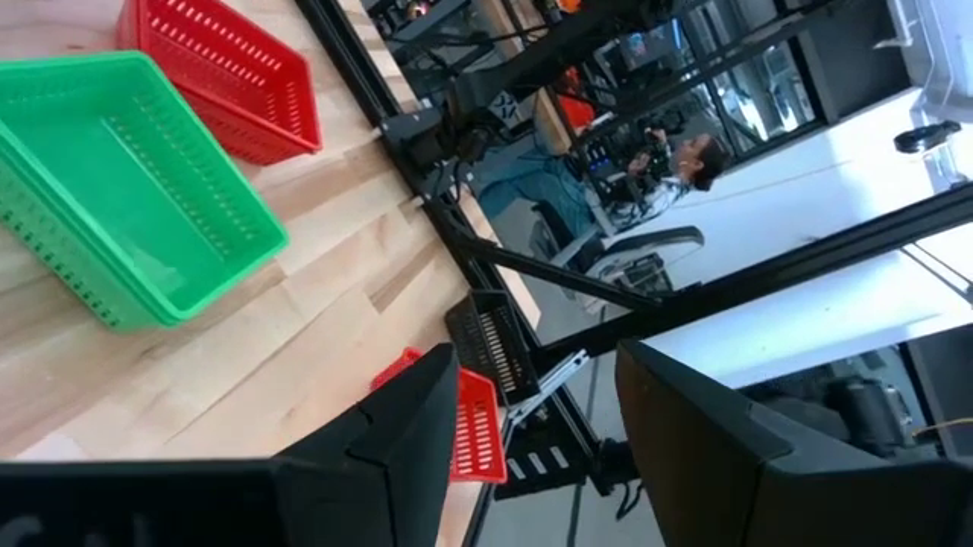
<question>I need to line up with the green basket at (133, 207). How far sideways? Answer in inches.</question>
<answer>10.2 to the left</answer>
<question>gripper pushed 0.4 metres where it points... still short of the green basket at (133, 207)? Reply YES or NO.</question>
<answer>NO</answer>
